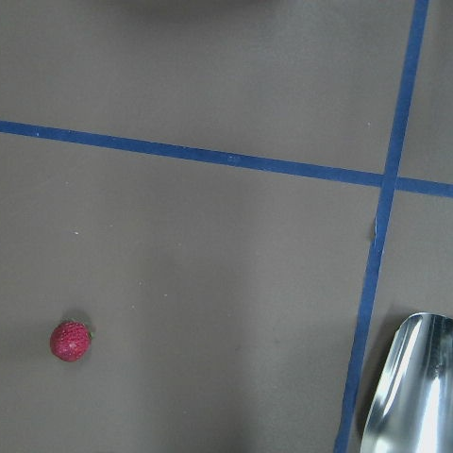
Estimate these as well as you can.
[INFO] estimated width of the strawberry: 3.1 centimeters.
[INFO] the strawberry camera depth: 34.7 centimeters.
